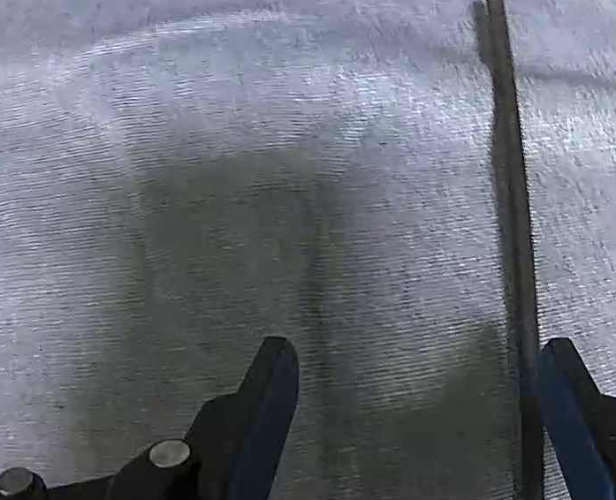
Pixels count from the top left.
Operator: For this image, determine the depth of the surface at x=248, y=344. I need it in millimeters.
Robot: about 150 mm
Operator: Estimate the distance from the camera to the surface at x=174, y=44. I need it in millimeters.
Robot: about 188 mm
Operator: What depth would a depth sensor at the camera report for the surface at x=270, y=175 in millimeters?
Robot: about 168 mm
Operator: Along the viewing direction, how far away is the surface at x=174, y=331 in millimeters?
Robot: about 151 mm
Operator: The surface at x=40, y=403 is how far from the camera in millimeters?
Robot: about 144 mm
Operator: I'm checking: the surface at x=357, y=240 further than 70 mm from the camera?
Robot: yes
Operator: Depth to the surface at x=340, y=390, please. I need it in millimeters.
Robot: about 144 mm
